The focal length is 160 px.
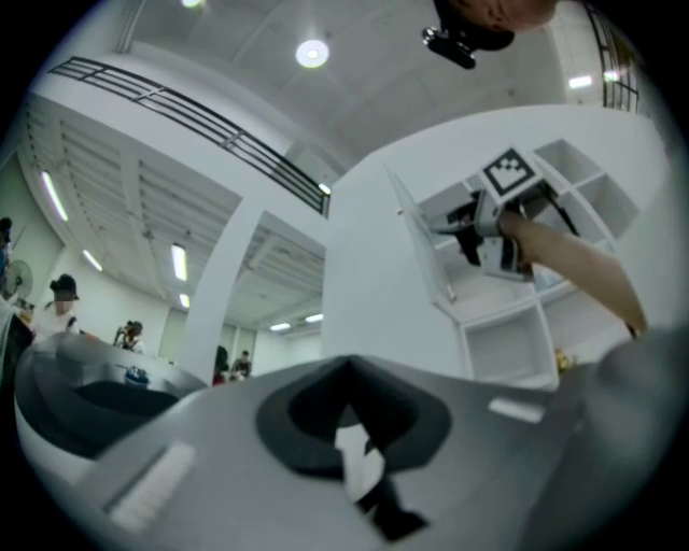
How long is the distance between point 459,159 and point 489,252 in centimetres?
137.4

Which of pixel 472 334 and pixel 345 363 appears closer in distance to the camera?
pixel 345 363

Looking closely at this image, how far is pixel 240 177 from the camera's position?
1209 millimetres

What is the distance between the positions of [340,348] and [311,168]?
3816 mm

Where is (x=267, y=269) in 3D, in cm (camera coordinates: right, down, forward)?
(-127.8, -10.3, 247.3)

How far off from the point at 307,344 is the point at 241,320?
2.380 m

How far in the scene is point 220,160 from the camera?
1.070 m

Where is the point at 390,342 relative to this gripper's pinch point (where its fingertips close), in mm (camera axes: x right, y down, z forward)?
(239, 325, 750)

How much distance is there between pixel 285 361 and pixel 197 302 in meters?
6.198

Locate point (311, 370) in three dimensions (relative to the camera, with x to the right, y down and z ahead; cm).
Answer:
(-2.0, 5.4, 8.3)

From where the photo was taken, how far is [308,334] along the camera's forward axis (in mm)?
5383

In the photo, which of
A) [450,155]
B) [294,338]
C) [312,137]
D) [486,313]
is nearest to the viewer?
[486,313]

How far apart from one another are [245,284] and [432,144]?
145.26 inches

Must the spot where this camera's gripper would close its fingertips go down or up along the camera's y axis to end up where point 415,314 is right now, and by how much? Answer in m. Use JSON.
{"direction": "down", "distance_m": 0.157}

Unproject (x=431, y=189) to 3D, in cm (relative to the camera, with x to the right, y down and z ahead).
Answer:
(63.7, -64.9, 105.6)

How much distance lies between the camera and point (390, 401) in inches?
2.72

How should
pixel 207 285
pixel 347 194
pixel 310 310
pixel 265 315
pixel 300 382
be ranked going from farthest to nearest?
pixel 265 315 → pixel 310 310 → pixel 347 194 → pixel 207 285 → pixel 300 382

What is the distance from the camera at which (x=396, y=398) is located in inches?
2.56

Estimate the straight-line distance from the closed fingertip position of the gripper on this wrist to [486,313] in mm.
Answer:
547

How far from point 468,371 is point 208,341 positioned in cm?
123.4

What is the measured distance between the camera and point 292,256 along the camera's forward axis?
2.327 meters

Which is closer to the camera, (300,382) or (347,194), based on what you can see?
(300,382)

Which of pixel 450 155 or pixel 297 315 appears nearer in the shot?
pixel 450 155

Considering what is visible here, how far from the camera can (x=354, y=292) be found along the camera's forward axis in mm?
1214

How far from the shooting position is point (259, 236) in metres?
1.865

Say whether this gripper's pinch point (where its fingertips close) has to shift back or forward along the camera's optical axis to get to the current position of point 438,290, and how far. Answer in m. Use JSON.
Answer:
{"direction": "forward", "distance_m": 0.250}

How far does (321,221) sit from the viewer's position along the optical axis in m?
1.896
